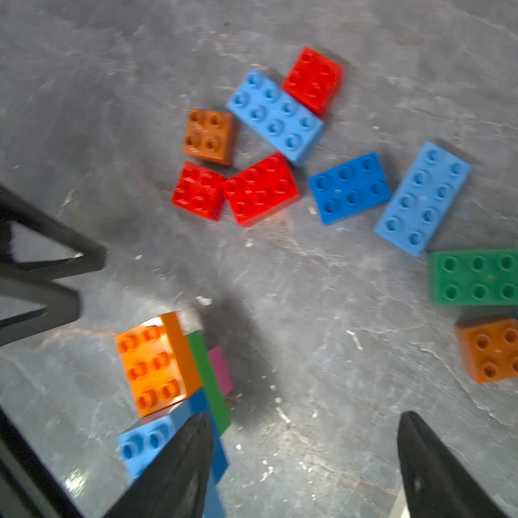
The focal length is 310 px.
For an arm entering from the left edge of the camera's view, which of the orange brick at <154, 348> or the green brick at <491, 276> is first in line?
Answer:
The orange brick.
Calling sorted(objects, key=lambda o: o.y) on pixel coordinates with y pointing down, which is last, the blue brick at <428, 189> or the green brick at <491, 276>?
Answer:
The green brick.
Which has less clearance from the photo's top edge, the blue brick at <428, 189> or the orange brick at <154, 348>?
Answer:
The blue brick.
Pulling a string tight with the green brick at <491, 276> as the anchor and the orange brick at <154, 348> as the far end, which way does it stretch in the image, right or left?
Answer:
Left.
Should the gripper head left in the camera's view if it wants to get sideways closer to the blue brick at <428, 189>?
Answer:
No.
